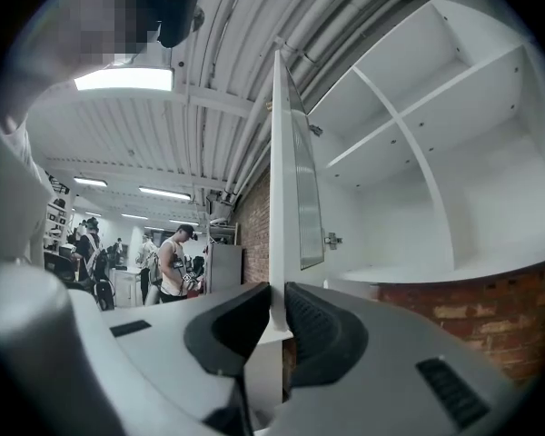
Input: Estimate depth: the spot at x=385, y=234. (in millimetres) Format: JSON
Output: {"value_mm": 399}
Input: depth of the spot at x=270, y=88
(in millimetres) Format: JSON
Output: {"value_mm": 837}
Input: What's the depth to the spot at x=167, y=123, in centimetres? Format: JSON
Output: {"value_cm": 141.3}
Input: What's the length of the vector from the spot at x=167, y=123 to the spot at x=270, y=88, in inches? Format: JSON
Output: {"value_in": 61.8}
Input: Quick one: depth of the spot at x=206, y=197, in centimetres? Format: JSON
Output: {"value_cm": 335.9}
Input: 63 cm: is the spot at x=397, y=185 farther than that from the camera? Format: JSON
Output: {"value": false}
